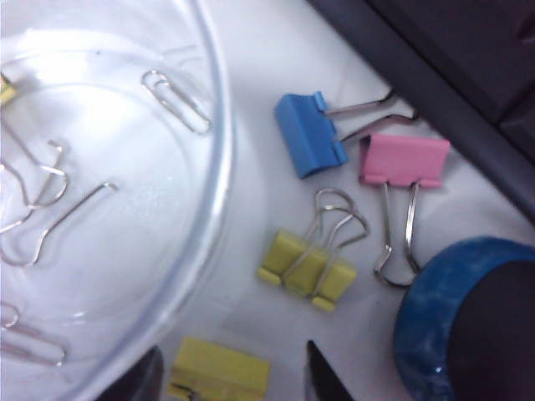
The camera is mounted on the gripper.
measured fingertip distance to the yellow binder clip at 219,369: 0.014 m
